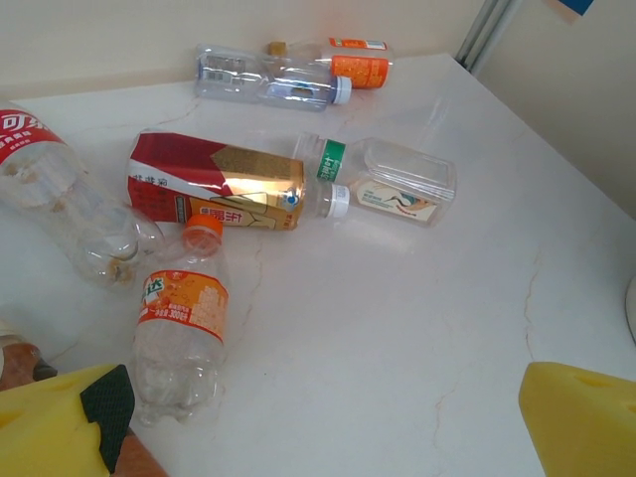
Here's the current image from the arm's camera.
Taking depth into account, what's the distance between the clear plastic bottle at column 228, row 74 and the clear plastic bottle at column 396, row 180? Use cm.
21.9 centimeters
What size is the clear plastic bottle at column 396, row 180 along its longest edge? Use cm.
15.8 centimeters
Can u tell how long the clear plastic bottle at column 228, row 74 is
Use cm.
17.4 centimeters
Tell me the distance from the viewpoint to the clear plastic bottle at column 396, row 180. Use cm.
36.8 centimeters
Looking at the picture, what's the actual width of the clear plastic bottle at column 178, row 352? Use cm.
5.3 centimeters
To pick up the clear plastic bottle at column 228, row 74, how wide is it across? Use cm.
5.4 centimeters
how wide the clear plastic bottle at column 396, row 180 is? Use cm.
6.7 centimeters
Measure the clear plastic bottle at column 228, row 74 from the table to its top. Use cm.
5.2 centimeters
